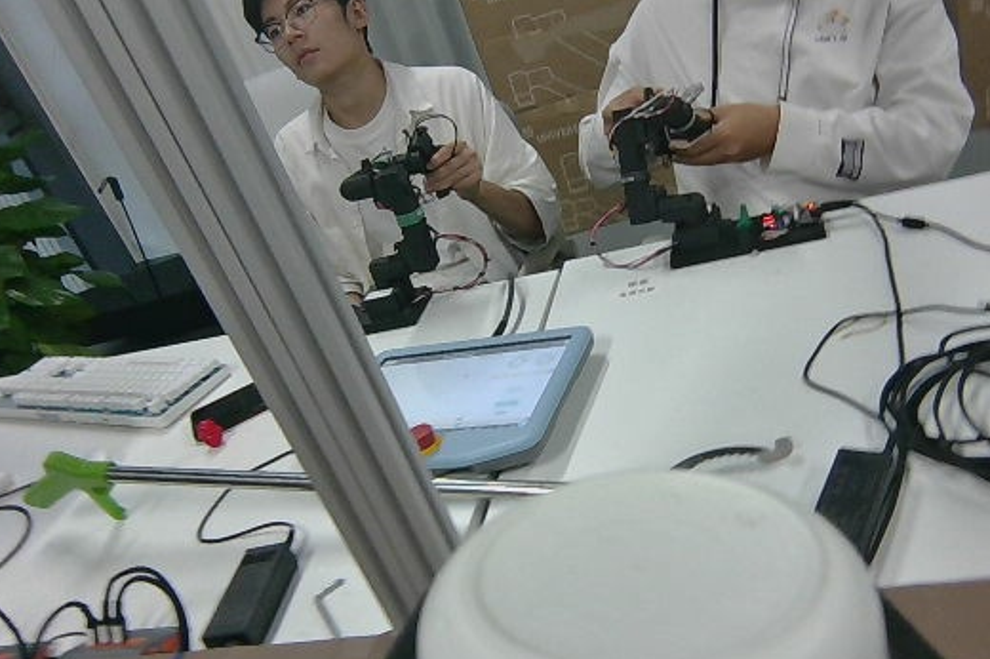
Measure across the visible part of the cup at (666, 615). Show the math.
Actual size: about 6.5 cm
Edge pixels: (421, 615), (882, 615)
Apparent size = 882 - 421 = 461 px
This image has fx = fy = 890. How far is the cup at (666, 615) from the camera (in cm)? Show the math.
Distance = focal length * actual size / apparent size = 890 * 6.5 / 461 = 12.5 cm
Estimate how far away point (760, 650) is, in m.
0.113
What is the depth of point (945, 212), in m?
1.060
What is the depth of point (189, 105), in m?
0.415
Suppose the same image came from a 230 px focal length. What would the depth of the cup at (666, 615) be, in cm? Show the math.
Distance = focal length * actual size / apparent size = 230 * 6.5 / 461 = 3.2 cm
